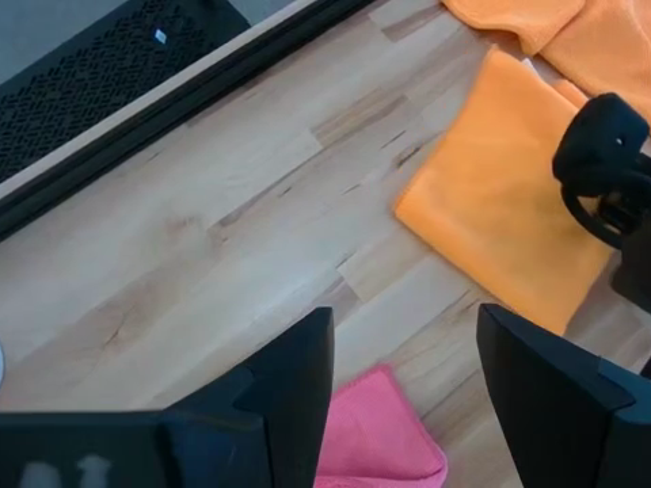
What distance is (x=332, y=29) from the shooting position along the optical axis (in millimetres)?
420

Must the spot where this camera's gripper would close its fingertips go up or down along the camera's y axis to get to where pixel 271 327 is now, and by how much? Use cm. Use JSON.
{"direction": "down", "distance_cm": 4.8}

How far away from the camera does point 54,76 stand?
2.409 feet

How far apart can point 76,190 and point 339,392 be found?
28.0cm

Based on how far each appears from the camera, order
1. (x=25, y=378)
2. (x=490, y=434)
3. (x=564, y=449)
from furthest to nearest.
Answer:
(x=25, y=378), (x=490, y=434), (x=564, y=449)

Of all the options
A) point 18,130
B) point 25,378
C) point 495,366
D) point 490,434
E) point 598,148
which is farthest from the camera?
point 18,130

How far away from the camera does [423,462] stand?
12.10 inches

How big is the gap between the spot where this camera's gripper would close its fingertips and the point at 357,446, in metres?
0.256

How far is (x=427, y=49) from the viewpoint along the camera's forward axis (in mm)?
411

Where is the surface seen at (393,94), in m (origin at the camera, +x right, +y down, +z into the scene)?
(0.064, -0.138, 0.402)

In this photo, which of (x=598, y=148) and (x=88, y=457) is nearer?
(x=88, y=457)

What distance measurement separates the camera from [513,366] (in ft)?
0.269

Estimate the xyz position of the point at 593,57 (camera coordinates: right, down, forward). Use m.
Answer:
(0.249, -0.174, 0.388)

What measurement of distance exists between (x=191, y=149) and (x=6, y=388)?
0.240m

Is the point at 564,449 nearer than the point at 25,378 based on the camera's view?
Yes

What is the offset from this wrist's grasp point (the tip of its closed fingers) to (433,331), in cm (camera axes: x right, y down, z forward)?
(6.9, 5.1, 24.5)

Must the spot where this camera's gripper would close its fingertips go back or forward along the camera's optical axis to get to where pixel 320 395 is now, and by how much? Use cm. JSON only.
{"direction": "back", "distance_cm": 2.1}

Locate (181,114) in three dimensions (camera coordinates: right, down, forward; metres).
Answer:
(-0.126, -0.114, 0.398)

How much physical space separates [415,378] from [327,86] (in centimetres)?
27.0

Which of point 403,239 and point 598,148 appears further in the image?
point 403,239

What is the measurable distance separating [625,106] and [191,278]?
34.8cm

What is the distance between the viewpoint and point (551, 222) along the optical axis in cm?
36.2

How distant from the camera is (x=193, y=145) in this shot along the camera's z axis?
1.311ft

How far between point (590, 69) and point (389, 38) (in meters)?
0.190

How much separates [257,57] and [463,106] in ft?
0.631

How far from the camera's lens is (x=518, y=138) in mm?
378

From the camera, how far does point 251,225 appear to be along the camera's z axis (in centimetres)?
38.1
